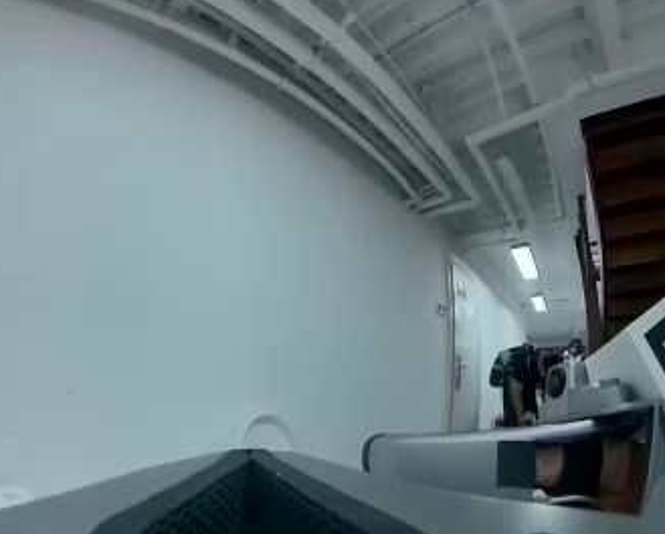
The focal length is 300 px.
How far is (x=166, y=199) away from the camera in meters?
1.004

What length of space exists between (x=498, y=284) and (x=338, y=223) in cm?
361.0

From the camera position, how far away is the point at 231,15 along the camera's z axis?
1.107 m

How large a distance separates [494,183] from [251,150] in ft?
6.047

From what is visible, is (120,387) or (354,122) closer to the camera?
(120,387)

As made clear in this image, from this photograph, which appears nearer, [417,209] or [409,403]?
[409,403]

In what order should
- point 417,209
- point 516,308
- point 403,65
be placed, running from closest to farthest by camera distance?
point 403,65 < point 417,209 < point 516,308

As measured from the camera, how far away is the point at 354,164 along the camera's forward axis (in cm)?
211.2

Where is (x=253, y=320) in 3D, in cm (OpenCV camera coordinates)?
(-31.0, 21.5, 117.9)

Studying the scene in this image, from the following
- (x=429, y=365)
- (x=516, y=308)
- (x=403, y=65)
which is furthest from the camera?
(x=516, y=308)

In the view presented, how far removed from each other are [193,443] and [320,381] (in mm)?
674

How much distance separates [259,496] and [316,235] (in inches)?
60.53

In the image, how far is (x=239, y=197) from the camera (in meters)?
1.274

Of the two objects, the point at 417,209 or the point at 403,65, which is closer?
the point at 403,65

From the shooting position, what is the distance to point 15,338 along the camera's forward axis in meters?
0.523

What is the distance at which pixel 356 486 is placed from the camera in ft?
0.264

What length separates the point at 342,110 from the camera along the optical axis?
5.954ft

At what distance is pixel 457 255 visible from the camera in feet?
10.801

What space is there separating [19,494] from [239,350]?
847mm

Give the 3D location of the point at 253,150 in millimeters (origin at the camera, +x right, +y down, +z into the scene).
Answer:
(-361, -574, 1415)

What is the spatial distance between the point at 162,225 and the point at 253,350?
599 millimetres

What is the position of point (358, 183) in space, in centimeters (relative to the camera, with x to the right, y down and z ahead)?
(18.6, -56.3, 208.9)

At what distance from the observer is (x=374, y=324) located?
1838mm
